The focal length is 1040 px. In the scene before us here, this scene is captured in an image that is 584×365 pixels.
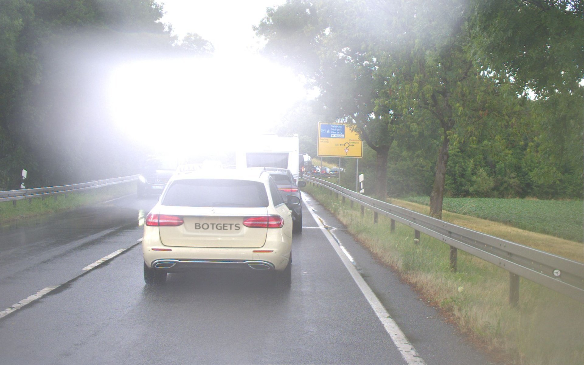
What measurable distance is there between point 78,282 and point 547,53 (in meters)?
8.30

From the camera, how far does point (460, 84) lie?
35.2m

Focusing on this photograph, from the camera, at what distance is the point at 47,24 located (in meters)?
42.1

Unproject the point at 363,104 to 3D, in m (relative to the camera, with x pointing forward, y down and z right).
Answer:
(51.46, -3.66, 3.64)

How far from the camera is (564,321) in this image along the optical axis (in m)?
10.6

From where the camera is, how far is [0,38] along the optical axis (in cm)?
3746

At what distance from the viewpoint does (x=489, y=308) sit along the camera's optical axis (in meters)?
10.8

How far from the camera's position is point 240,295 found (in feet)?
40.3

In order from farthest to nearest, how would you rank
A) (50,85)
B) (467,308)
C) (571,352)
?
(50,85), (467,308), (571,352)

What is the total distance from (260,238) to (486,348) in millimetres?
3847

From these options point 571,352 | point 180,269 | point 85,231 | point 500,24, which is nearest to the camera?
point 571,352

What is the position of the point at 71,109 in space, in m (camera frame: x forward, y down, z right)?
(44.73, -2.97, -9.38)

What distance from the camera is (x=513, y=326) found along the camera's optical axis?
31.7 ft

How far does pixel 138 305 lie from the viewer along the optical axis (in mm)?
11841

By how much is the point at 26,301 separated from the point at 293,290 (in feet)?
10.5

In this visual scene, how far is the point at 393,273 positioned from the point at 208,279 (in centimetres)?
395

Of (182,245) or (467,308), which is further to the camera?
(182,245)

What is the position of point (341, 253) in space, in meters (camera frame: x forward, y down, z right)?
(18.70, 1.33, 0.91)

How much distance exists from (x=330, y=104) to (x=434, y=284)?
3887 centimetres

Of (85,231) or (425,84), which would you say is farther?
(425,84)

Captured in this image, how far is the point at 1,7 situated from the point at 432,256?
949 inches

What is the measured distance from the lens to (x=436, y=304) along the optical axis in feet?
38.2
